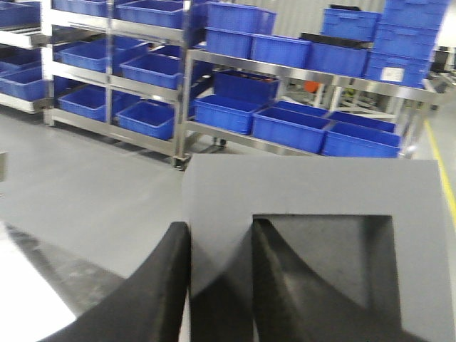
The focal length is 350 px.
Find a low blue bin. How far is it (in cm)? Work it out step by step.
Pixel: (295, 130)
Endpoints: (253, 118), (324, 137)
Size in pixels = √((324 - 253)² + (137 - 118)²) = 73 px
Real size ≈ 46.9 cm
Depth = focal length × real size / size in pixels = 350 × 46.9 / 73 = 224.9 cm
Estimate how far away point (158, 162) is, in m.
2.764
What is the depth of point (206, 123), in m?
2.527
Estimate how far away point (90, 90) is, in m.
3.203
